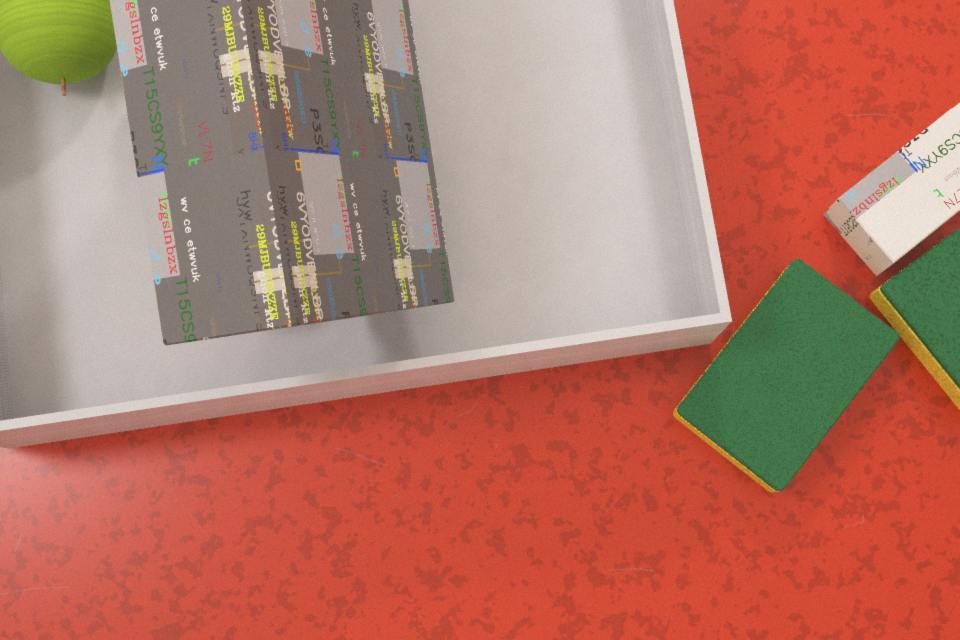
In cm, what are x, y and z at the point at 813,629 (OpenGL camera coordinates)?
(18.0, -16.7, -68.6)

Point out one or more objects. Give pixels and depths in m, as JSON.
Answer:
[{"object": "sponge", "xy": [786, 376], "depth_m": 0.685}]

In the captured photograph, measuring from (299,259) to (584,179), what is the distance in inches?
9.37

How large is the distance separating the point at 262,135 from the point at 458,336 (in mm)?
220

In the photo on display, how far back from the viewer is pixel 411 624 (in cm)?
69.4

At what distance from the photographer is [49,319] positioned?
72.6cm

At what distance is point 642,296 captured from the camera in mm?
717

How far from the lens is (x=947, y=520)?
0.69 m

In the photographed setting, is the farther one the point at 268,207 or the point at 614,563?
the point at 614,563

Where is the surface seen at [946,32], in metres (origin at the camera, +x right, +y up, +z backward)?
(0.272, 0.167, -0.740)

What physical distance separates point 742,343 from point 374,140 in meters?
0.23

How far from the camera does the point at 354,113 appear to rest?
23.81 inches

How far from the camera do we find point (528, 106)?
0.74 m

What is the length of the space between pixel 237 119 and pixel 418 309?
8.39 inches

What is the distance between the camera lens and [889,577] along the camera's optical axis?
689mm

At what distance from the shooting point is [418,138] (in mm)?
664

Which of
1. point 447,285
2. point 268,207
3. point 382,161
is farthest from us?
point 447,285

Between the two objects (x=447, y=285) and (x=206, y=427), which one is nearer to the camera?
(x=447, y=285)
